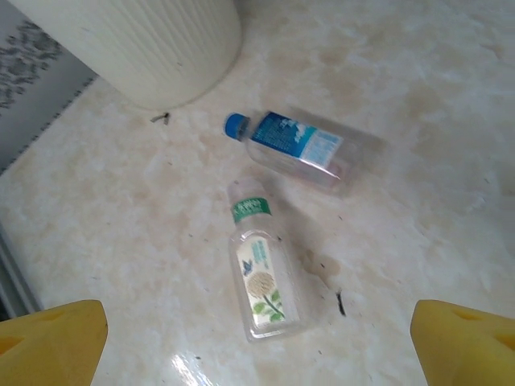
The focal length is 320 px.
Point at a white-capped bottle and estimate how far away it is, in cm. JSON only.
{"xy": [265, 273], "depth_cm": 27.8}
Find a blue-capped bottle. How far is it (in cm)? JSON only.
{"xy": [310, 153], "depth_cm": 31.2}
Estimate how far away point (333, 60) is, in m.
0.414
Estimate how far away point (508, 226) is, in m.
0.285
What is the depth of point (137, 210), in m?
0.424
